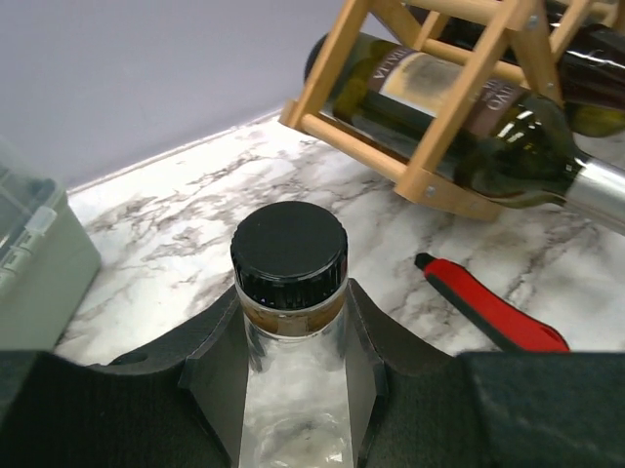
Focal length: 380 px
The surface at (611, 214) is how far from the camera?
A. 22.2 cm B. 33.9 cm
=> A.
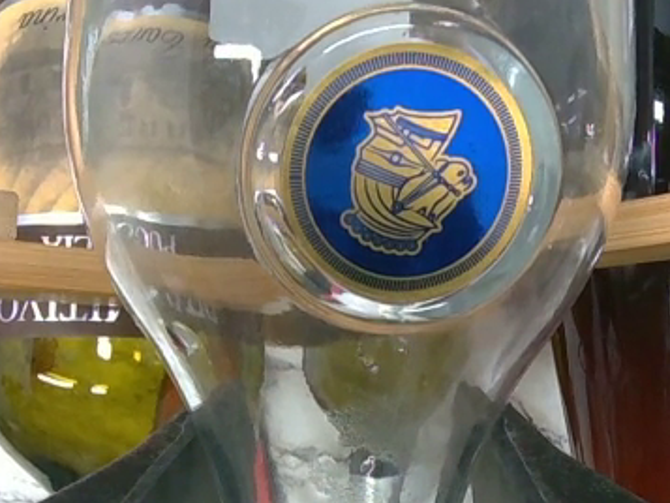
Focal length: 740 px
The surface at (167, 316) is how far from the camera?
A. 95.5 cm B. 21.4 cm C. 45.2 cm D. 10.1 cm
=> D.
